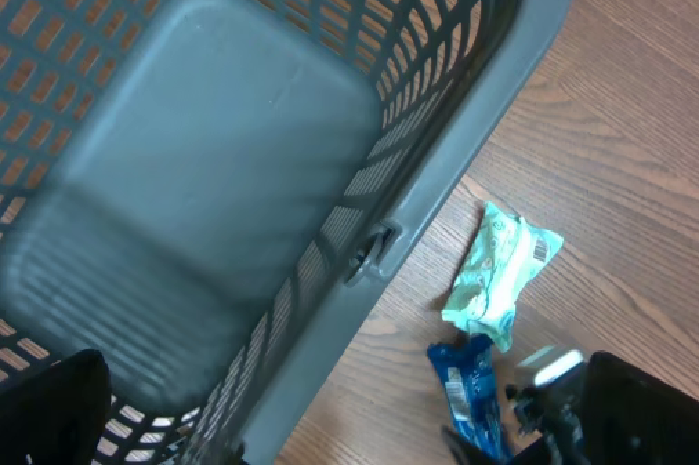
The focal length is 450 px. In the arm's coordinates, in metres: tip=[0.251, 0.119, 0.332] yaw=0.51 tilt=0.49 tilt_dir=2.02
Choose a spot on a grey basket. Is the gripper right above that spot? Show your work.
Grey basket: at (292, 93)
Going straight down, the gripper lands at: (331, 316)
Error right in the picture ≈ -0.034 m
Error up in the picture ≈ 0.160 m
Picture right, in the arm's axes = (cos(yaw), sin(yaw)) = (cos(0.51), sin(0.51)) = (0.873, 0.488)
Picture up, in the arm's axes = (-sin(yaw), cos(yaw)) = (-0.488, 0.873)
Move = error right × picture right + error up × picture up = -0.034 × (0.873, 0.488) + 0.160 × (-0.488, 0.873) = (-0.108, 0.123) m
New position = tip + move = (0.251, 0.119) + (-0.108, 0.123) = (0.143, 0.242) m
Distance to move = √((-0.108)² + 0.123²) = 0.164 m
Lined up (within 0.02 m)? 0.164 ≥ 0.02, so no
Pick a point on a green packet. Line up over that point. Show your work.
Green packet: at (513, 250)
Going straight down, the gripper lands at: (331, 316)
Error right in the picture ≈ 0.166 m
Error up in the picture ≈ 0.016 m
Picture right, in the arm's axes = (cos(yaw), sin(yaw)) = (cos(0.51), sin(0.51)) = (0.873, 0.488)
Picture up, in the arm's axes = (-sin(yaw), cos(yaw)) = (-0.488, 0.873)
Move = error right × picture right + error up × picture up = 0.166 × (0.873, 0.488) + 0.016 × (-0.488, 0.873) = (0.137, 0.095) m
New position = tip + move = (0.251, 0.119) + (0.137, 0.095) = (0.388, 0.214) m
Distance to move = √(0.137² + 0.095²) = 0.167 m
Lined up before moving (within 0.02 m)? 0.167 ≥ 0.02, so no
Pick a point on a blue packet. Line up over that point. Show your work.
Blue packet: at (462, 363)
Going straight down, the gripper lands at: (331, 316)
Error right in the picture ≈ 0.123 m
Error up in the picture ≈ -0.089 m
Picture right, in the arm's axes = (cos(yaw), sin(yaw)) = (cos(0.51), sin(0.51)) = (0.873, 0.488)
Picture up, in the arm's axes = (-sin(yaw), cos(yaw)) = (-0.488, 0.873)
Move = error right × picture right + error up × picture up = 0.123 × (0.873, 0.488) + (-0.089) × (-0.488, 0.873) = (0.151, -0.018) m
New position = tip + move = (0.251, 0.119) + (0.151, -0.018) = (0.402, 0.101) m
Distance to move = √(0.151² + (-0.018)²) = 0.152 m
Lined up before moving (within 0.02 m)? 0.152 ≥ 0.02, so no
